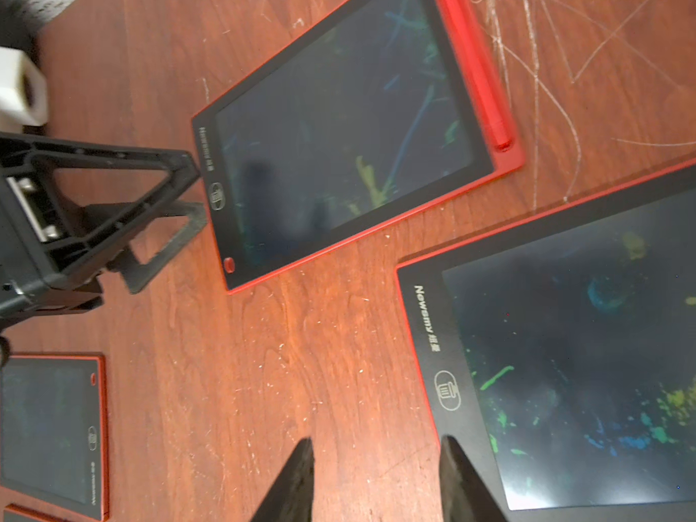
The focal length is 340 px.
Quick sanity check: is the writing tablet seen at x=647, y=342 closer than 6.6 centimetres to the end effector tips? Answer yes or no.
No.
